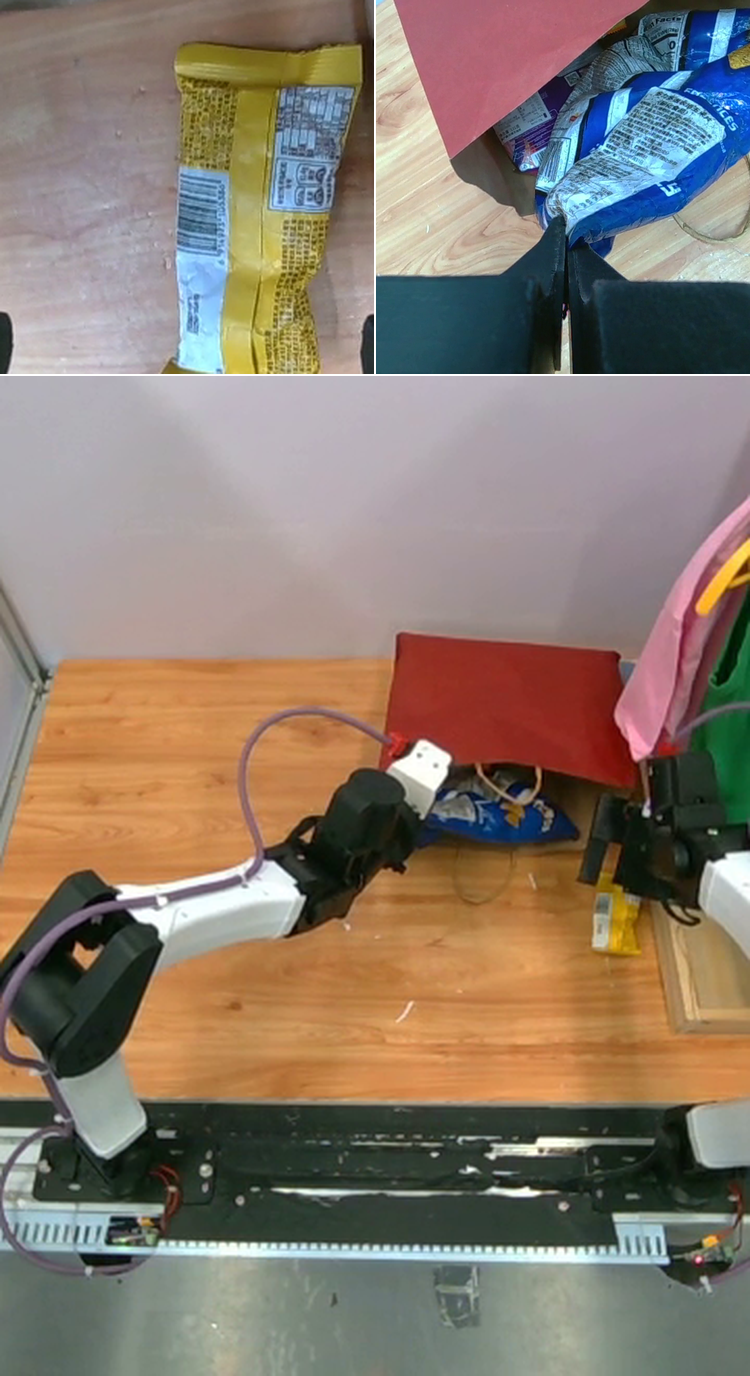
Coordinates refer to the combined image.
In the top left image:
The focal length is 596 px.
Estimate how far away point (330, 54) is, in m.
0.188
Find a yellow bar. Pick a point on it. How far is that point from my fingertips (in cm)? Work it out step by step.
Where the fingertips would meet: pixel (183, 329), depth ≈ 14.9 cm
Yellow bar: pixel (260, 240), depth ≈ 20.1 cm
Forward = object depth − fingertip depth = 20.1 − 14.9 = 5.2 cm
Right of the fingertips ≈ 2.4 cm
Down from the fingertips ≈ -2.3 cm
Total distance = √(forward² + right² + down²) = √(5.2² + 2.4² + (-2.3)²) = 6.2 cm
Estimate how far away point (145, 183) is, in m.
0.225
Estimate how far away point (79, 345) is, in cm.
24.9
